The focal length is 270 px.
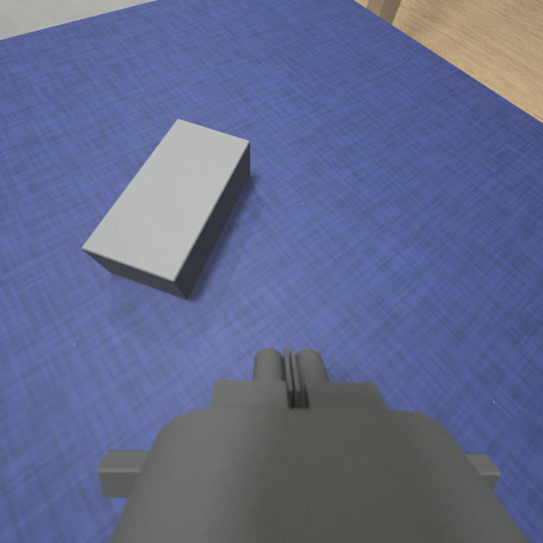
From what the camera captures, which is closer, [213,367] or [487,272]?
[213,367]

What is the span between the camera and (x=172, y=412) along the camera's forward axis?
0.532 feet

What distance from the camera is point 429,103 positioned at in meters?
0.304

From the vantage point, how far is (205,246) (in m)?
0.189

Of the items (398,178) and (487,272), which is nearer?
(487,272)

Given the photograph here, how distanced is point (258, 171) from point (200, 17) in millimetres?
266

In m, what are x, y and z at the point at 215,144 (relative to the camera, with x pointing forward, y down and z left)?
(0.203, -0.097, 0.043)

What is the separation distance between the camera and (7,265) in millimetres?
192

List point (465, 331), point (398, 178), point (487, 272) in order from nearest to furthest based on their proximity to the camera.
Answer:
1. point (465, 331)
2. point (487, 272)
3. point (398, 178)

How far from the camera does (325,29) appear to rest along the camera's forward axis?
35.2 cm

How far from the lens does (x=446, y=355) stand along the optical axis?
7.41 inches

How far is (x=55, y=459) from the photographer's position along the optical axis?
149mm

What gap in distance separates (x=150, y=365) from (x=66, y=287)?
85 mm

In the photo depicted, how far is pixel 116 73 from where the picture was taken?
0.286 metres

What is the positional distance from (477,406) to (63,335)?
10.96 inches

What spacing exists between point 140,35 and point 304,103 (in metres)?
0.219

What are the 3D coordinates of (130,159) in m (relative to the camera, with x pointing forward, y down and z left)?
(0.239, -0.101, 0.127)

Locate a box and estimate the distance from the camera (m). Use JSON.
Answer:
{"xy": [174, 209], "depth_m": 0.176}
